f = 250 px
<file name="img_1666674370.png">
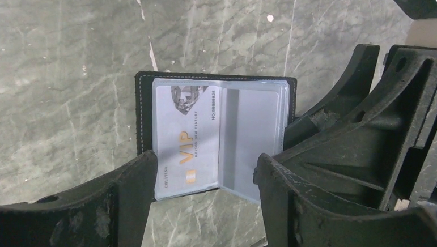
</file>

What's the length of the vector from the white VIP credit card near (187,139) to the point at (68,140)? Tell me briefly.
Best guess: 3.3 inches.
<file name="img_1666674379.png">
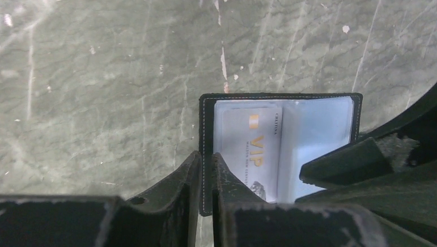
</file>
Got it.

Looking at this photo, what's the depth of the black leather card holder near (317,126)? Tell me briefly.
Around 8.5 inches.
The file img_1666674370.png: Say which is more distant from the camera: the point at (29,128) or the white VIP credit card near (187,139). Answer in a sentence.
The white VIP credit card near (187,139) is further away.
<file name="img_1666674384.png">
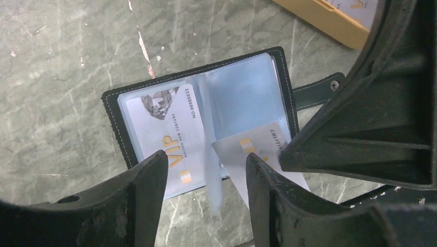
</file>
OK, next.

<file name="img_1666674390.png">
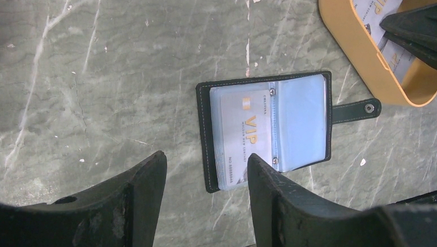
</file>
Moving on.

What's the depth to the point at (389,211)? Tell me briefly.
Roughly 1.3 inches from the viewpoint.
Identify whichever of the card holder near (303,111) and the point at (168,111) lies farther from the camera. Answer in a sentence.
The card holder near (303,111) sits farther back.
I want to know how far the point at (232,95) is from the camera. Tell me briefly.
Depth: 8.6 inches.
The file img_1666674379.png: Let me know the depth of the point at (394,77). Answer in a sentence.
It's roughly 9.6 inches from the lens.
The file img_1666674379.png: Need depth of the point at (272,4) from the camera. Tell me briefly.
Roughly 7.7 inches from the viewpoint.
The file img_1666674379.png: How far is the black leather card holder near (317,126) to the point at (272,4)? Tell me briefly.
Looks like 4.3 inches.
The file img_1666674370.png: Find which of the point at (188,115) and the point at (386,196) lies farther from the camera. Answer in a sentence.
The point at (188,115) is the farther one.
